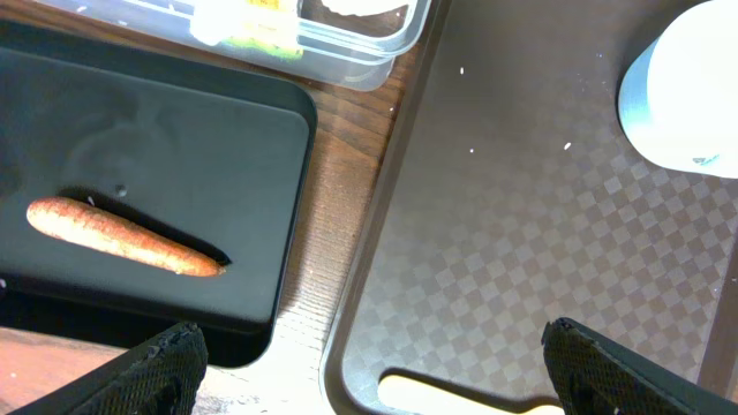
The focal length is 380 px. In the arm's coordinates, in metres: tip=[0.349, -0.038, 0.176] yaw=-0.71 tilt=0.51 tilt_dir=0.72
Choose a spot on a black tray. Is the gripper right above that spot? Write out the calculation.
Black tray: at (175, 128)
Going straight down, the gripper lands at: (350, 264)
Error right in the picture ≈ -0.131 m
Error up in the picture ≈ 0.099 m
Picture right, in the arm's axes = (cos(yaw), sin(yaw)) = (cos(-0.71), sin(-0.71)) = (0.758, -0.652)
Picture up, in the arm's axes = (-sin(yaw), cos(yaw)) = (0.652, 0.758)
Move = error right × picture right + error up × picture up = -0.131 × (0.758, -0.652) + 0.099 × (0.652, 0.758) = (-0.035, 0.160) m
Goal = tip + move = (0.349, -0.038) + (-0.035, 0.160) = (0.314, 0.122) m
Distance to move = √((-0.035)² + 0.160²) = 0.164 m
Lined up (within 0.02 m)? 0.164 ≥ 0.02, so no
